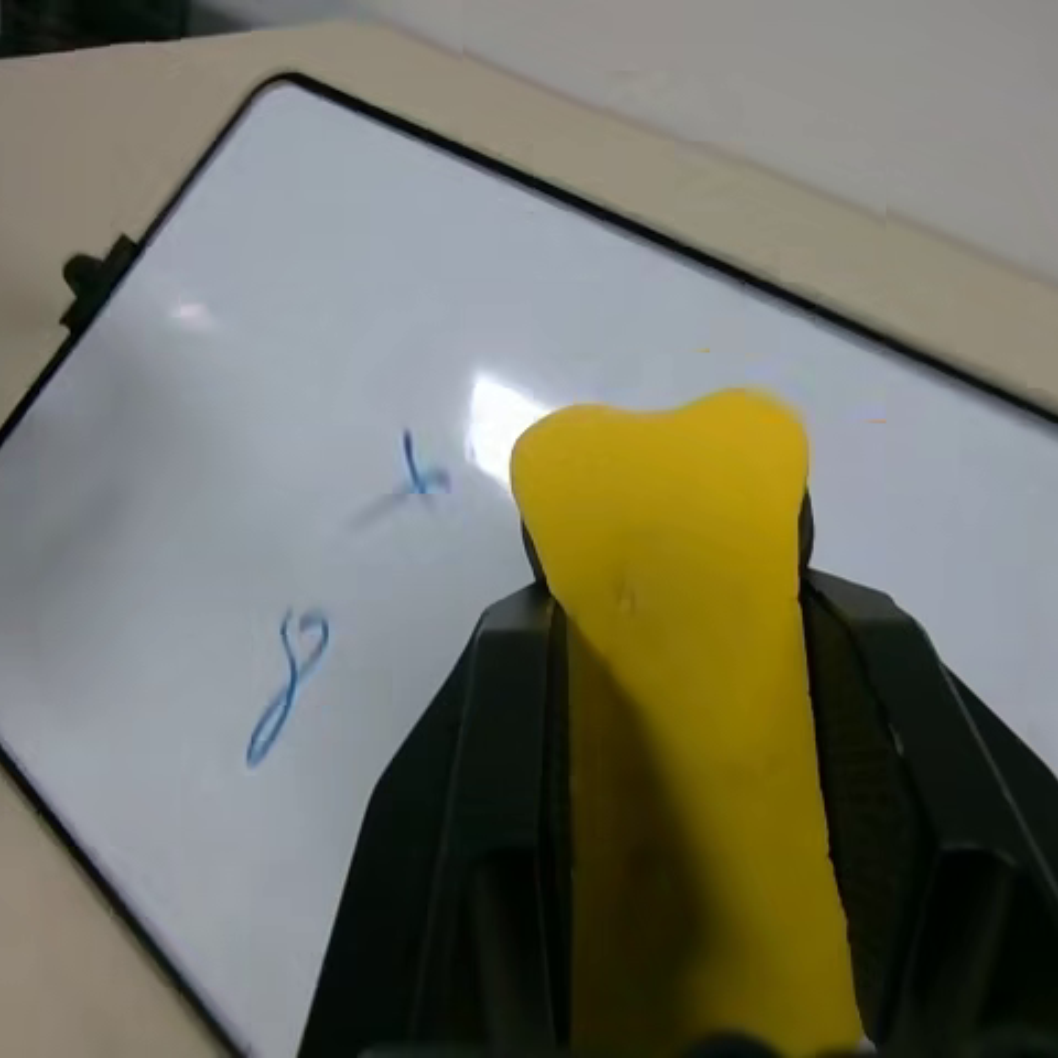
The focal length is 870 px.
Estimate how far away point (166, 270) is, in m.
0.252
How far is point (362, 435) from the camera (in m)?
0.217
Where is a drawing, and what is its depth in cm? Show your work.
Location: (311, 622)
Edge pixels: (274, 743), (311, 611)
Size in the image = √((311 − 274)² + (743 − 611)²) = 137 px
Physical size ≈ 3.1 cm
Depth = focal length × physical size / size in the image = 870 × 3.1 / 137 = 19.7 cm
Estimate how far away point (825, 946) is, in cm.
8.0
